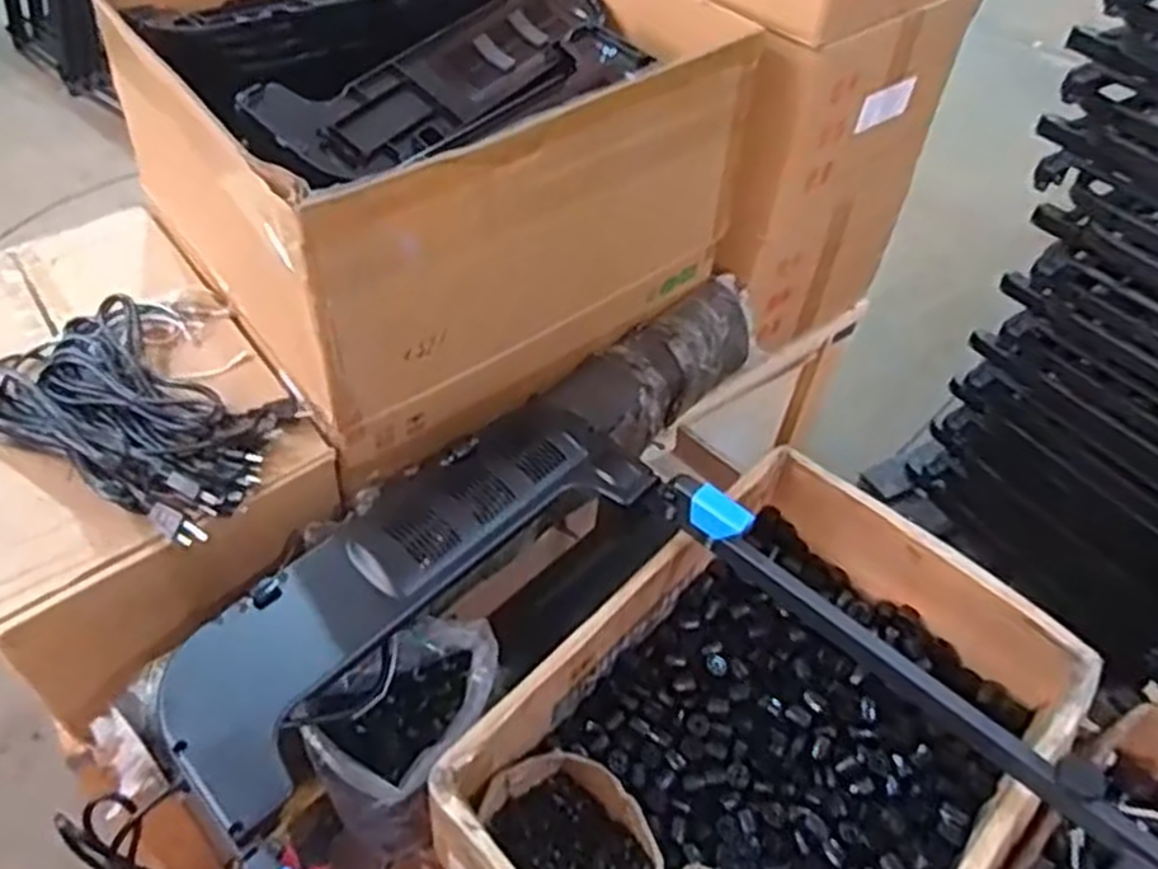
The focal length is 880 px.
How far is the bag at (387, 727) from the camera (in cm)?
83.5
